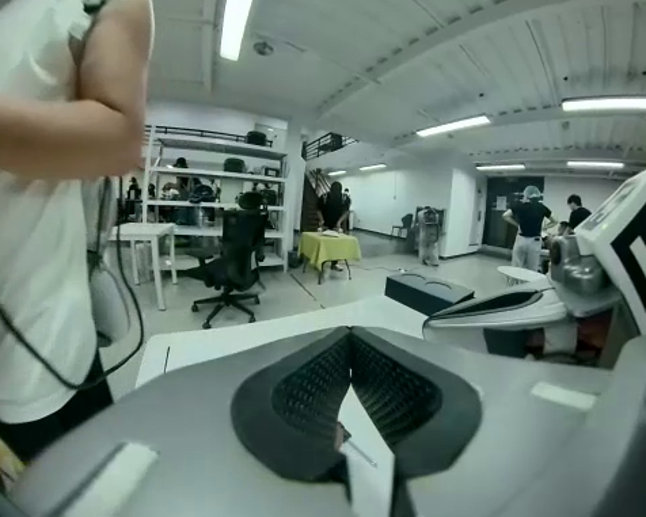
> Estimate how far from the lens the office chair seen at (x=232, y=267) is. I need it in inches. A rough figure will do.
Approximately 65 inches.
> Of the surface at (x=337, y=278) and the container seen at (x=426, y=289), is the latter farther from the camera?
no
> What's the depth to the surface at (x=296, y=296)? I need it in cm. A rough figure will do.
Its depth is about 247 centimeters.
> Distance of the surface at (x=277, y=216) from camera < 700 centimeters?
yes
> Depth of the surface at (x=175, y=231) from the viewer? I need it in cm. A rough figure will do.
Around 239 centimeters.
